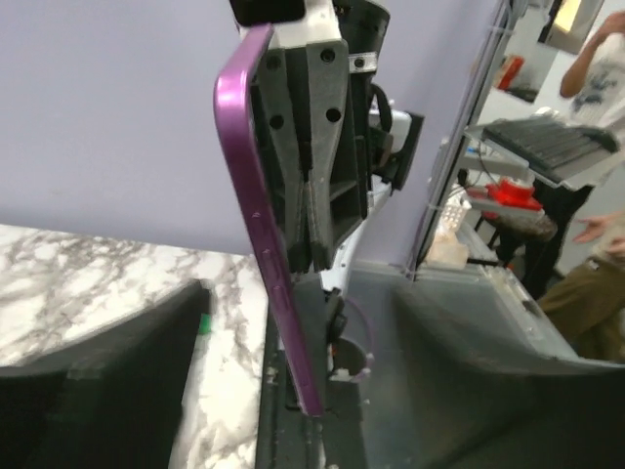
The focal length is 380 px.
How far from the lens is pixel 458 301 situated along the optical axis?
2.747ft

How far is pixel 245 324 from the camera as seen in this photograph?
0.668m

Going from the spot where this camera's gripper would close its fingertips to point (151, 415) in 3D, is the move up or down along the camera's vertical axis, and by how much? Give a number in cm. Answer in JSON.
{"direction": "down", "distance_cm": 2.4}

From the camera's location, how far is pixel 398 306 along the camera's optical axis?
12.5 centimetres

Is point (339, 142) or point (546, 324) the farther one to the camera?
point (546, 324)

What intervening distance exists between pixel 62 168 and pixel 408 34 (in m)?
0.697

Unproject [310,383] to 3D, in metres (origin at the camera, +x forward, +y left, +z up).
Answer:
(0.149, 0.002, -0.056)

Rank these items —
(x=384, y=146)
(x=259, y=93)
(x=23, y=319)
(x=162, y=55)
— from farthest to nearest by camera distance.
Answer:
(x=162, y=55) → (x=23, y=319) → (x=384, y=146) → (x=259, y=93)

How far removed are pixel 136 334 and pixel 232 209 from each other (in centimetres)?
74.4

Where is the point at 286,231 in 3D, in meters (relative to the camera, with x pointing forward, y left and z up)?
(0.170, 0.013, 0.004)

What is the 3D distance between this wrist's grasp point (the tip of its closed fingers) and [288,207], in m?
0.043

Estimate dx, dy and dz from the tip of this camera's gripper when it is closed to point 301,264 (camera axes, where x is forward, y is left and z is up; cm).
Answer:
(1.7, 0.0, 0.8)

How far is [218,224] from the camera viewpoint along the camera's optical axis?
32.72 inches

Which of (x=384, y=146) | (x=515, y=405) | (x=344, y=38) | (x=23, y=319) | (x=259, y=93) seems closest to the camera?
(x=515, y=405)

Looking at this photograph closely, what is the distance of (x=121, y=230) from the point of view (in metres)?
0.827

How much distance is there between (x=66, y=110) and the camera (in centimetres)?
69.9

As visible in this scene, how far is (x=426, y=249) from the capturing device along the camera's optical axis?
855 millimetres

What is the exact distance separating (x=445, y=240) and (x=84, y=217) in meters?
0.815

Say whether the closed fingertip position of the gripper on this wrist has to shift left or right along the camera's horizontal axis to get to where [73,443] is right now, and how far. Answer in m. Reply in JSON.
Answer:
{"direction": "left", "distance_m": 0.035}

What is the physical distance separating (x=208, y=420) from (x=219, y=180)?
45.8cm

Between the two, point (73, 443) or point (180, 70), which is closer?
point (73, 443)

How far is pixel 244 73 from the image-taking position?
0.289ft

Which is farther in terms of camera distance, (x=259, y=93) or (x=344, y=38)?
(x=344, y=38)

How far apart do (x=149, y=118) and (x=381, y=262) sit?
577 millimetres

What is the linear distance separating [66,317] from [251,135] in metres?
0.665

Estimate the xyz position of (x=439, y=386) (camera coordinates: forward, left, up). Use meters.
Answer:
(0.084, -0.028, -0.033)

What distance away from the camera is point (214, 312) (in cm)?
68.1
